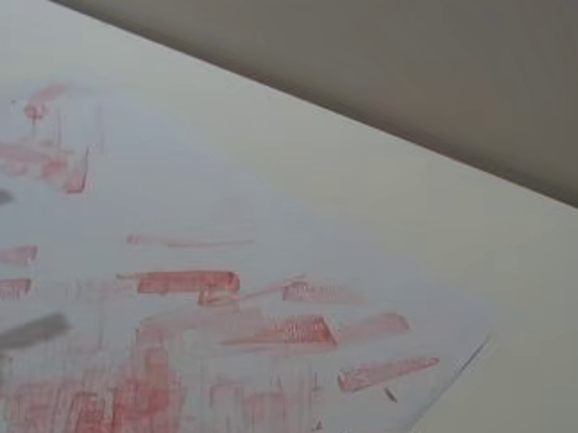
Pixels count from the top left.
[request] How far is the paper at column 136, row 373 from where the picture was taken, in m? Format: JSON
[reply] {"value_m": 0.271}
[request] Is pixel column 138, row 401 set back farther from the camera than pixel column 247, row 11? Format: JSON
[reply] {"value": false}
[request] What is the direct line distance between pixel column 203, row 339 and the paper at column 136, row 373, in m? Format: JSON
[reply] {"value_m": 0.029}
